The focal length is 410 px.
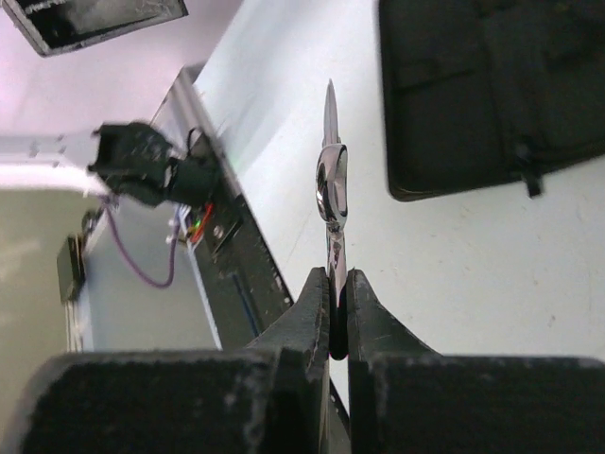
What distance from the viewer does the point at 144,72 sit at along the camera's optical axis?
0.76 meters

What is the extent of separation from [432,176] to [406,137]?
41 millimetres

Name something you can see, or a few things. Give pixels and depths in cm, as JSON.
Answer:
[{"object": "scissors", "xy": [331, 180], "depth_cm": 12.1}, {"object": "case", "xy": [544, 85], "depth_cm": 27.2}]

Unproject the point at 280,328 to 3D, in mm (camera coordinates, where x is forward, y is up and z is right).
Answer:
(90, -22, -5)

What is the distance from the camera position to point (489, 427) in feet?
0.10

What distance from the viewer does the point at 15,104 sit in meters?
0.72

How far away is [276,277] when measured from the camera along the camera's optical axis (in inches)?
17.85

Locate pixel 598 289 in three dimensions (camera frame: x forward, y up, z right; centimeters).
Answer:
(23.0, -3.9, 18.1)

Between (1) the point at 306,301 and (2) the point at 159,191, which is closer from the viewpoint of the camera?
(1) the point at 306,301

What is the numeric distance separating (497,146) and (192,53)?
63.6 cm

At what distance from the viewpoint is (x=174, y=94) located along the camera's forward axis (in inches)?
30.62

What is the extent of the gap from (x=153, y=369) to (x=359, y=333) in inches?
2.22

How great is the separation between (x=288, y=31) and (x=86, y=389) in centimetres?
57.9

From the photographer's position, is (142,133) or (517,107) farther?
(142,133)

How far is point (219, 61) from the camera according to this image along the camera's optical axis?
670 mm

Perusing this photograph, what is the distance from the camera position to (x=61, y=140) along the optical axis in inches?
19.72

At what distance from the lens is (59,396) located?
3.5cm

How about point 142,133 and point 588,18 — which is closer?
point 588,18
